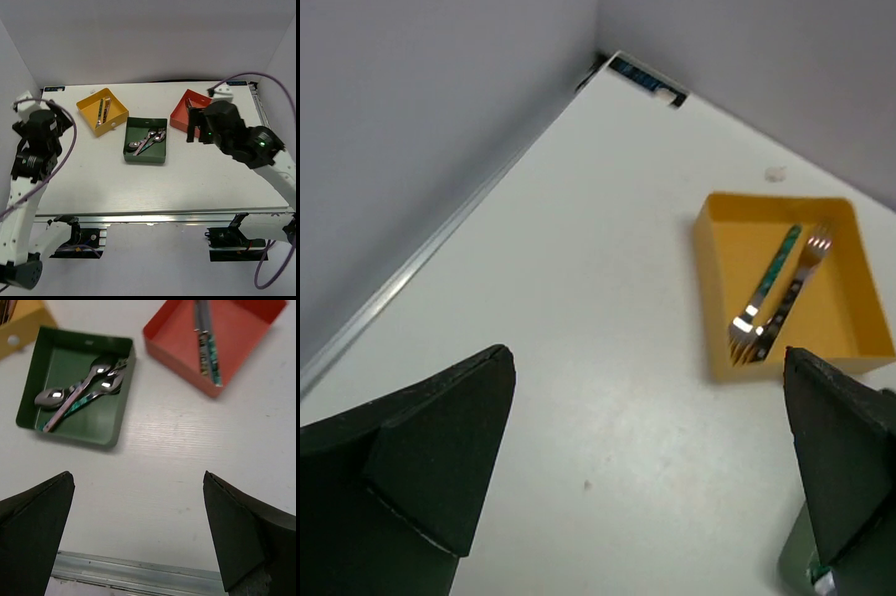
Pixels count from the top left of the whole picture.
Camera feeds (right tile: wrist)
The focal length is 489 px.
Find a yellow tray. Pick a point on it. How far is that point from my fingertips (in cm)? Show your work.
Where the fingertips would meet: pixel (646, 358), depth ≈ 14.9 cm
Yellow tray: pixel (711, 265), depth ≈ 50.8 cm
Forward = object depth - fingertip depth = 50.8 - 14.9 = 35.9 cm
Right of the fingertips ≈ 5.4 cm
Down from the fingertips ≈ -5.4 cm
Total distance = √(forward² + right² + down²) = √(35.9² + 5.4² + (-5.4)²) = 36.7 cm
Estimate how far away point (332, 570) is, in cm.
7.2
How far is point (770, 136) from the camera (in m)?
0.658
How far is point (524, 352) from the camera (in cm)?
47.5
